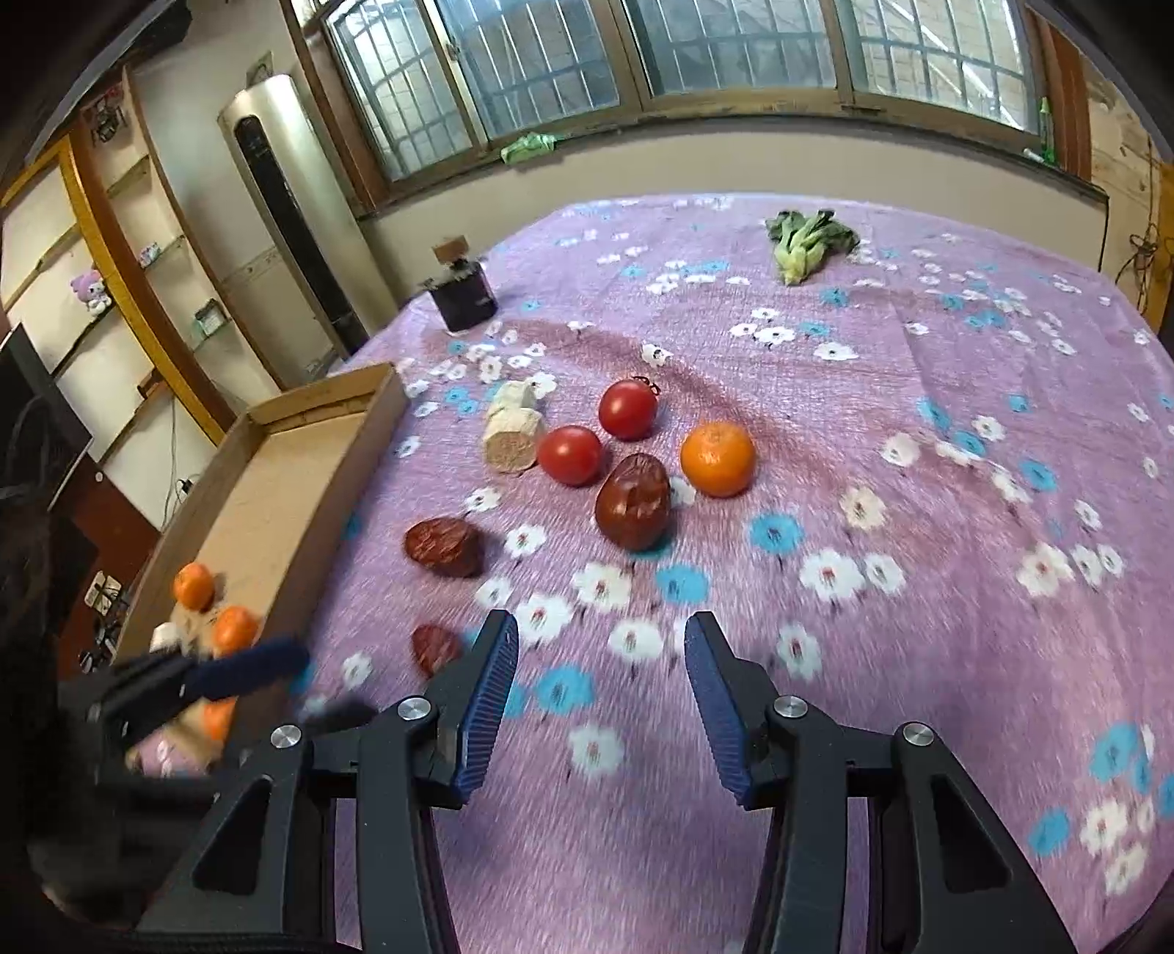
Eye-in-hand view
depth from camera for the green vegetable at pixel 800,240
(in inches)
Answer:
12.7 inches.
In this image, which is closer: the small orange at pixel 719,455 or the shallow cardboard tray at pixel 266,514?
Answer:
The small orange.
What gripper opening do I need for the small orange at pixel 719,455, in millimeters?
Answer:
33 millimeters.
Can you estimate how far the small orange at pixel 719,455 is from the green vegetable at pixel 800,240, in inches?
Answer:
11.2 inches.
